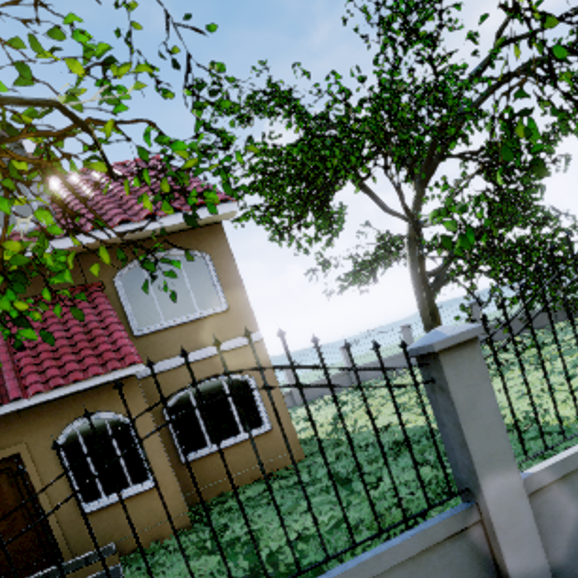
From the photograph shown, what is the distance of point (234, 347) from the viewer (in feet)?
47.5

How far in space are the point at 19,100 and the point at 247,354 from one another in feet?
36.7

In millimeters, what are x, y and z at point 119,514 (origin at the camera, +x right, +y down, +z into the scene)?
(-3110, 4222, 10995)

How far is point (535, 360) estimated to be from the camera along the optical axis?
17914 mm

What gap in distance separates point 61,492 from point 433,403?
8558mm

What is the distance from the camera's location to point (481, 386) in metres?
4.45

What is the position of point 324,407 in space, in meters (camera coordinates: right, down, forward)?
(1.60, 5.20, 25.51)

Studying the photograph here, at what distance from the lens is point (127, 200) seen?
1518cm

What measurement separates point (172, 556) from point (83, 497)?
7.84ft

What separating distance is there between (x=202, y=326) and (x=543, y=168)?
10.7 metres

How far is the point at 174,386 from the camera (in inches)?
547

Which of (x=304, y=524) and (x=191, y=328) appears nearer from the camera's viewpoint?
(x=304, y=524)

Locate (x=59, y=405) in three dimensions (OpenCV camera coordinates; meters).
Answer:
(-4.05, 2.19, 11.17)

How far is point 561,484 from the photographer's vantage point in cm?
464

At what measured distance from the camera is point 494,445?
4.37m

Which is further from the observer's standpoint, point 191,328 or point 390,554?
point 191,328

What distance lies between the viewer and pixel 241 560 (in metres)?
7.96

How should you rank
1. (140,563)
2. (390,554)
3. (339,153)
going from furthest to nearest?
(339,153) > (140,563) > (390,554)

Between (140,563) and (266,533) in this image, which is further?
(140,563)

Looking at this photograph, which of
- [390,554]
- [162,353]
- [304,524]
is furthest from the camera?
[162,353]

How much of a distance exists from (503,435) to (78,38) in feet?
12.7

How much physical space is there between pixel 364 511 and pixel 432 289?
20245 mm

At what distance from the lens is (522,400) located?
1285cm
